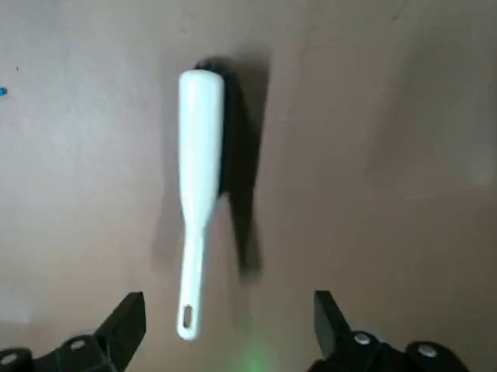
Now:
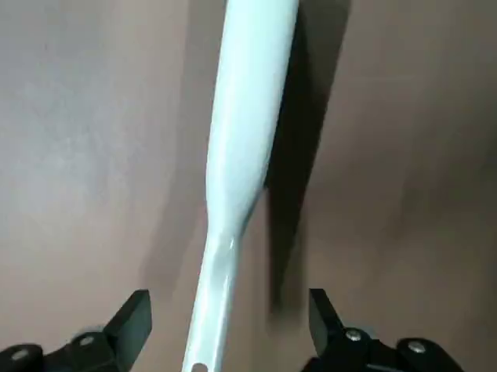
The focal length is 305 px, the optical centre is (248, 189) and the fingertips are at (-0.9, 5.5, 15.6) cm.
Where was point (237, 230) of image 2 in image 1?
[203, 233]
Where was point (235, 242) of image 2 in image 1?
[203, 240]
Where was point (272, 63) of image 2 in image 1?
[211, 136]
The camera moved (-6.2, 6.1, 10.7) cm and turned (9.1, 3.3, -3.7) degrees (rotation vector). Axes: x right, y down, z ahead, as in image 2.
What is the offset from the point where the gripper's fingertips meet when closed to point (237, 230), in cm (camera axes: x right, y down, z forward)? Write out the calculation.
In image 1: (203, 233)
Lens distortion: small
Without the rotation = (203, 233) rotated by (-9.1, -3.3, 3.7) degrees = (178, 281)
Shift in x = 178 - 237 = -59 px
Pixels from centre = 178 - 248 = -70 px
Depth = (focal length * move right - pixels from centre * move ahead) / shift = (305 * (-6.2) - (-70) * 10.7) / (-59) = (-1891 - (-749)) / (-59) = -1142 / (-59) = 19.4 cm
Right of the camera = (x - centre x) * depth / focal length = (237 - 248) * 19.4 / 305 = -0.7 cm
Down from the camera = (y - centre y) * depth / focal length = (230 - 189) * 19.4 / 305 = 2.6 cm
From the fingertips = (right, down, depth) - fingertips = (-0.7, 2.6, 19.4) - (-0.9, 5.5, 15.6) = (0.2, -2.9, 3.8) cm
Between the fingers? no
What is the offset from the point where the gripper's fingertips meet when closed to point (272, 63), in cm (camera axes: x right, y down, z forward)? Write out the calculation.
In image 1: (211, 136)
Lens distortion: small
Without the rotation = (211, 136) rotated by (-9.1, -3.3, 3.7) degrees = (196, 182)
Shift in y = 182 - 63 = 119 px
Pixels from centre = 182 - 189 = -7 px
Depth = (focal length * move down - pixels from centre * move ahead) / shift = (305 * 6.1 - (-7) * 10.7) / 119 = (1860.5 - (-74.9)) / 119 = 1935.4 / 119 = 16.3 cm
Right of the camera = (x - centre x) * depth / focal length = (272 - 248) * 16.3 / 305 = 1.3 cm
Down from the camera = (y - centre y) * depth / focal length = (63 - 189) * 16.3 / 305 = -6.7 cm
From the fingertips = (right, down, depth) - fingertips = (1.3, -6.7, 16.3) - (-0.9, 5.5, 15.6) = (2.2, -12.2, 0.7) cm
Between the fingers? no
